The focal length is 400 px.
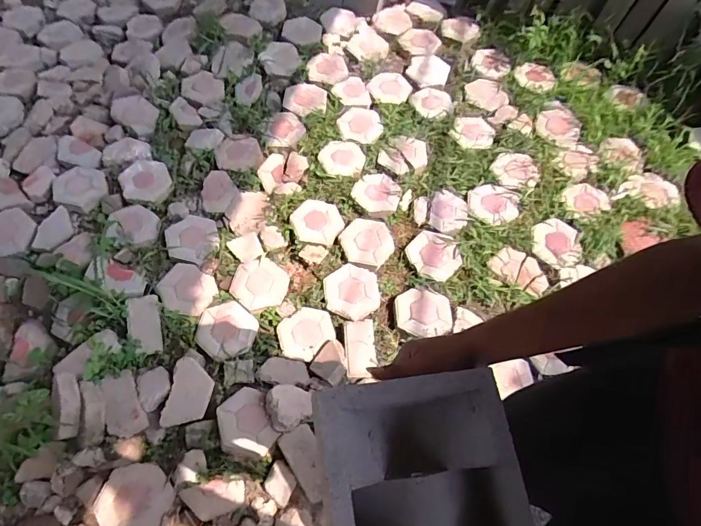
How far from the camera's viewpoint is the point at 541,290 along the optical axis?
5.134ft

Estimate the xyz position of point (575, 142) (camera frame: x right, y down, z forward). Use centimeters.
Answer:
(103.9, -55.4, 197.7)

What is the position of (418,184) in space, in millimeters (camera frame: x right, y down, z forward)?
(287, -336, 1780)

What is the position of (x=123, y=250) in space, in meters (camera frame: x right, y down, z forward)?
(-0.875, -0.046, 1.485)

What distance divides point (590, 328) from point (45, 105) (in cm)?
229.0

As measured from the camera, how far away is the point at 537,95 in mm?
2121

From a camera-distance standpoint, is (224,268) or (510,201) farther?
(510,201)

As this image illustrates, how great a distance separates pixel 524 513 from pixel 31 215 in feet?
6.28

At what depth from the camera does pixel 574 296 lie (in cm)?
46.4

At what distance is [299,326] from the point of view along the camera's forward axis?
4.519 ft

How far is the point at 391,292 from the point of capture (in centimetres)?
154.1

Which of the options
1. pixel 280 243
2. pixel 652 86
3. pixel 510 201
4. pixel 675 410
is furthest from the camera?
pixel 652 86

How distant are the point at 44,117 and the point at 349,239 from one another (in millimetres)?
1506

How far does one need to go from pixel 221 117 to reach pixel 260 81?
264 millimetres

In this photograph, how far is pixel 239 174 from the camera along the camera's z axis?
66.00 inches

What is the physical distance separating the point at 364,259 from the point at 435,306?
321mm

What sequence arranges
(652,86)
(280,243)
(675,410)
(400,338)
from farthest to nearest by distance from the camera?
(652,86) > (280,243) > (400,338) > (675,410)

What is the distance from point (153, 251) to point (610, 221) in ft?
6.03

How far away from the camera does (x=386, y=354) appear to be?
4.544ft

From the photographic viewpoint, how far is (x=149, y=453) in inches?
46.31

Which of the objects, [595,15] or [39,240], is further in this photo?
[595,15]

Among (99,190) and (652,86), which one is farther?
(652,86)

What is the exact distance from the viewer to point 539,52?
2.24m
